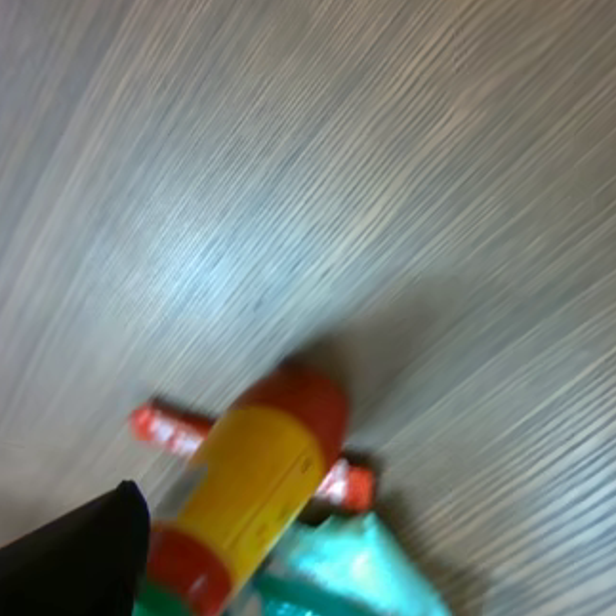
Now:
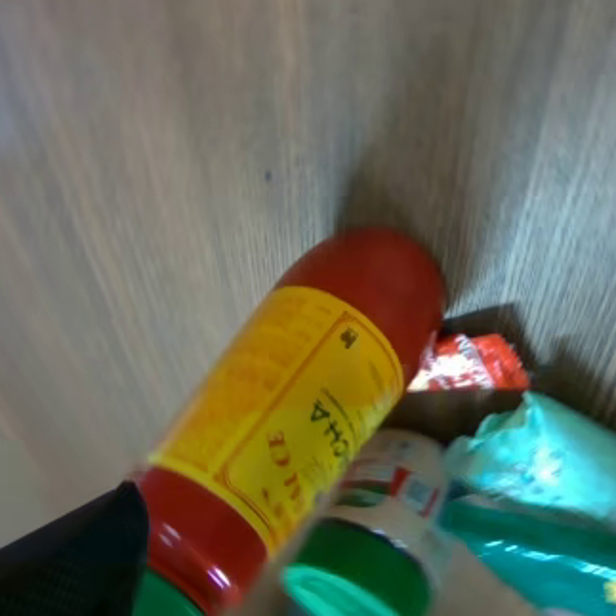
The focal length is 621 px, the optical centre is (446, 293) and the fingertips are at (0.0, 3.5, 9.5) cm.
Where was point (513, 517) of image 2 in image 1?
[307, 591]
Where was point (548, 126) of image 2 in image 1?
[468, 381]
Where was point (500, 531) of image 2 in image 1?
[293, 597]
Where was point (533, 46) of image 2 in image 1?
[486, 341]
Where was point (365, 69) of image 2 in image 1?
[379, 295]
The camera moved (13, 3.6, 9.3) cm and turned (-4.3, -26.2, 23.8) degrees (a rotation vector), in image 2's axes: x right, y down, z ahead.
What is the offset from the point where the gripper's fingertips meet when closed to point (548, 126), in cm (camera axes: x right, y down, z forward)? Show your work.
Match in image 1: (468, 381)
Lens distortion: small
Without the rotation = (468, 381) rotated by (4.3, 26.2, -23.8) degrees = (800, 260)
Disparity in x = 800 - 548 = 252 px
Pixels from centre = 800 - 446 = 354 px
Depth = (focal length * move right - pixels from centre * move ahead) / disparity = (621 * 13 - 354 * 9.3) / 252 = (8073 - 3292.2) / 252 = 4780.8 / 252 = 19.0 cm
Right of the camera = (x - centre x) * depth / focal length = (548 - 446) * 19.0 / 621 = 3.1 cm
Down from the camera = (y - centre y) * depth / focal length = (126 - 293) * 19.0 / 621 = -5.1 cm
From the fingertips = (right, down, depth) - fingertips = (3.1, -5.1, 19.0) - (0.0, 3.5, 9.5) = (3.1, -8.6, 9.5) cm
Between the fingers? no
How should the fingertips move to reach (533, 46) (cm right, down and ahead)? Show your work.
Match in image 1: (486, 341)
Lens distortion: small
Without the rotation = (486, 341) rotated by (4.3, 26.2, -23.8) degrees = (803, 210)
Disparity in x = 803 - 533 = 270 px
Pixels from centre = 803 - 446 = 357 px
Depth = (focal length * move right - pixels from centre * move ahead) / disparity = (621 * 13 - 357 * 9.3) / 270 = (8073 - 3320.1) / 270 = 4752.9 / 270 = 17.6 cm
Right of the camera = (x - centre x) * depth / focal length = (533 - 446) * 17.6 / 621 = 2.5 cm
Down from the camera = (y - centre y) * depth / focal length = (46 - 293) * 17.6 / 621 = -7.0 cm
From the fingertips = (right, down, depth) - fingertips = (2.5, -7.0, 17.6) - (0.0, 3.5, 9.5) = (2.5, -10.5, 8.1) cm
Between the fingers? no
